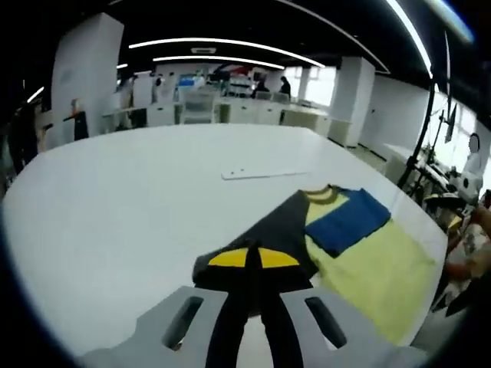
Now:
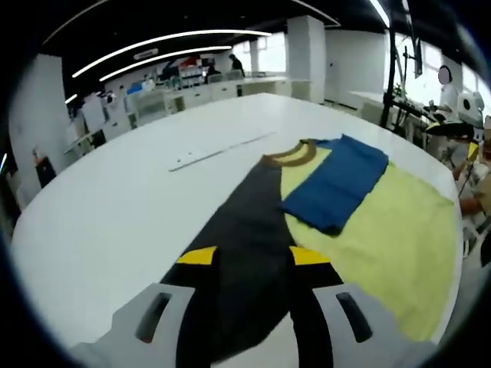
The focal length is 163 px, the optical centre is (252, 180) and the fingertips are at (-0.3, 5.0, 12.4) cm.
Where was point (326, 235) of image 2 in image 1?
[328, 255]
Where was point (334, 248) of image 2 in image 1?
[331, 265]
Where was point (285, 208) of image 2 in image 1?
[306, 231]
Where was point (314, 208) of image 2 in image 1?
[325, 236]
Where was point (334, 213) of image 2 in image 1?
[338, 243]
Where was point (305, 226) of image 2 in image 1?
[317, 246]
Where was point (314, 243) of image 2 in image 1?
[320, 259]
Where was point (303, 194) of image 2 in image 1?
[320, 225]
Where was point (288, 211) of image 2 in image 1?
[308, 233]
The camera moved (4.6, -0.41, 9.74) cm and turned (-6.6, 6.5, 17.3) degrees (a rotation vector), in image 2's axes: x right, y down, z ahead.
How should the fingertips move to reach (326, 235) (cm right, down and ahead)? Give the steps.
In image 1: (328, 255)
Lens distortion: too large to triangulate
Depth ≈ 16.7 cm
Right of the camera ≈ 8.6 cm
Down from the camera ≈ 6.4 cm
From the fingertips = (right, down, depth) - fingertips = (8.6, 6.4, 16.7) - (-0.3, 5.0, 12.4) = (8.9, 1.4, 4.3) cm
Between the fingers? no
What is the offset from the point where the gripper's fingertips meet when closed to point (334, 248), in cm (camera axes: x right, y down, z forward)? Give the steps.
In image 1: (331, 265)
Lens distortion: too large to triangulate
Depth ≈ 15.3 cm
Right of the camera ≈ 9.1 cm
Down from the camera ≈ 7.6 cm
From the fingertips = (right, down, depth) - fingertips = (9.1, 7.6, 15.3) - (-0.3, 5.0, 12.4) = (9.4, 2.6, 2.9) cm
Between the fingers? no
